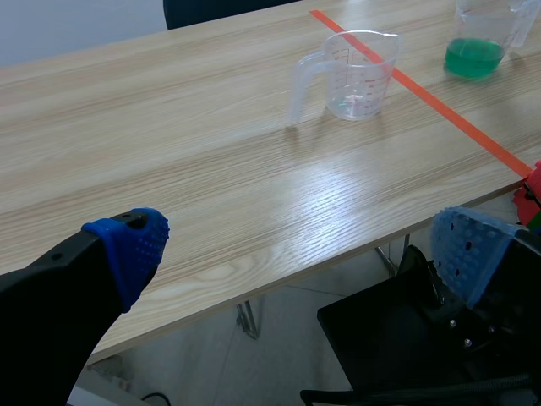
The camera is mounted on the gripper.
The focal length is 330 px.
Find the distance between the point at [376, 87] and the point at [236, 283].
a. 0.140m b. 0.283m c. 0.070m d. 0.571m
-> b
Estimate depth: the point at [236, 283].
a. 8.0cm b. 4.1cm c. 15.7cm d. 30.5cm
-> d
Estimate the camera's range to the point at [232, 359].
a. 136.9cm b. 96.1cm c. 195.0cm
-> b
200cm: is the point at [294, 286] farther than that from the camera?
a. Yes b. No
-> b
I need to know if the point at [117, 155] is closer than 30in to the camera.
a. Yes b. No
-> a
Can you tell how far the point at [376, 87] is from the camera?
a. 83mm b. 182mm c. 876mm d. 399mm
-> d
